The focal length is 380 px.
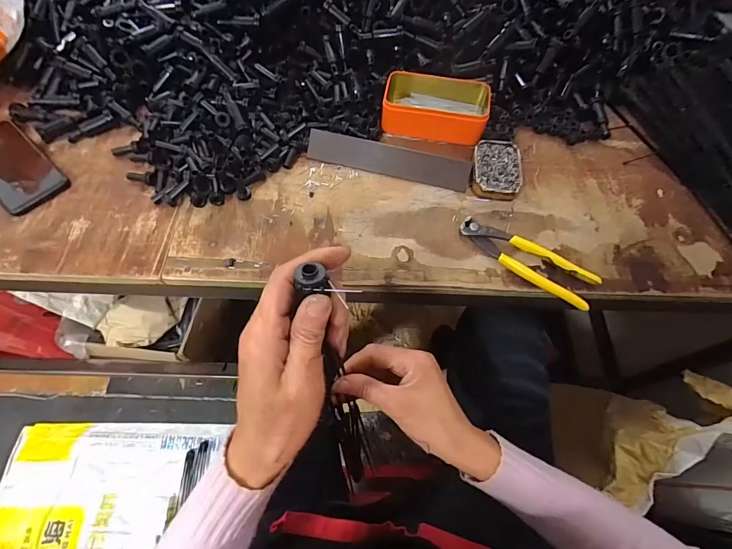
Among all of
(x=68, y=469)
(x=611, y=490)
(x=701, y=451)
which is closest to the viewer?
(x=701, y=451)

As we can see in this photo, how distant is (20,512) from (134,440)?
0.27 metres

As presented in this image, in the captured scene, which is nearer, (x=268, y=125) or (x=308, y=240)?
(x=308, y=240)

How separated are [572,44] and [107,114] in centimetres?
65.8

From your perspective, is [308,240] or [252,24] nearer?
[308,240]

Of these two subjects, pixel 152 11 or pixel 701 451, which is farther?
pixel 152 11

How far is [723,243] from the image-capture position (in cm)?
45.0

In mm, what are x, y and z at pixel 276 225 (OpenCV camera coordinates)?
(-111, -61, 468)

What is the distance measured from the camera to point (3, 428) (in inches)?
38.99

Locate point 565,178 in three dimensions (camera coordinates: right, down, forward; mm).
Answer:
(269, -129, 510)

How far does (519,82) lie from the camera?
1.805 ft

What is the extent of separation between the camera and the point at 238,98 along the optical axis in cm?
51.5

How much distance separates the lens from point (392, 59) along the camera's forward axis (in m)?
0.57

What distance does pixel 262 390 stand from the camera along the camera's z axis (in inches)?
8.80

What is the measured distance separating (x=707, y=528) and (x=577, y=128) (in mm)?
756

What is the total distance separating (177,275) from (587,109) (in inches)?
23.48

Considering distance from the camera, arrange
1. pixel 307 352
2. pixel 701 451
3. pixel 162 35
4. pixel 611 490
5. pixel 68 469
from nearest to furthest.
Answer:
1. pixel 307 352
2. pixel 701 451
3. pixel 611 490
4. pixel 162 35
5. pixel 68 469

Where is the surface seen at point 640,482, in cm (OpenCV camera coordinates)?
(32.0, 24.2, 44.2)

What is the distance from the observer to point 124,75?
20.73 inches

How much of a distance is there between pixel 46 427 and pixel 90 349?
1.012 ft

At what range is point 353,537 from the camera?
411 millimetres

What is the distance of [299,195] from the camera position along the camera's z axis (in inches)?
19.23

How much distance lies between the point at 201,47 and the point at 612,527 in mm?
709
